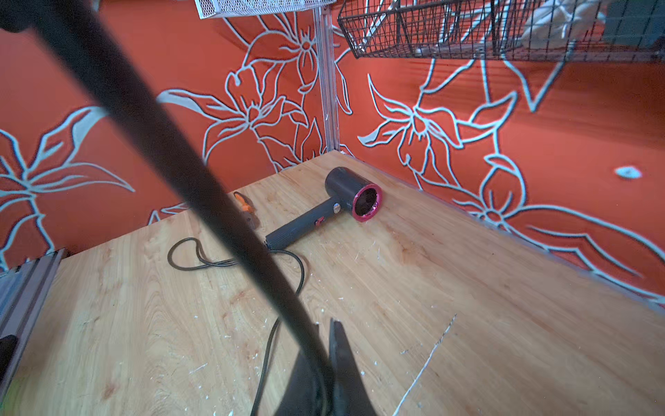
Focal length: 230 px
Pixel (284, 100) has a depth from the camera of 66.7 cm.
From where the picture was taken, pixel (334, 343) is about 7.9 cm away.
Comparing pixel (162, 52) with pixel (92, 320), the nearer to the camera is pixel (92, 320).
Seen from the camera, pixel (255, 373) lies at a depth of 28.0 cm.
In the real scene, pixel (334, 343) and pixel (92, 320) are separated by 47.8 cm, point to point.
